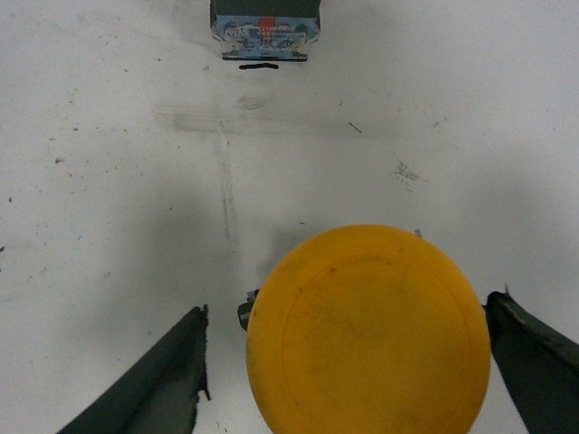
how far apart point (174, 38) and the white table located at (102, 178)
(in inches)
2.4
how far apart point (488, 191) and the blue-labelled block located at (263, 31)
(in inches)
4.1
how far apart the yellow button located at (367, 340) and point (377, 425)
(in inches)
0.6
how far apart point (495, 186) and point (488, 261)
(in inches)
1.2
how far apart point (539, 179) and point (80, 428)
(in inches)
6.7
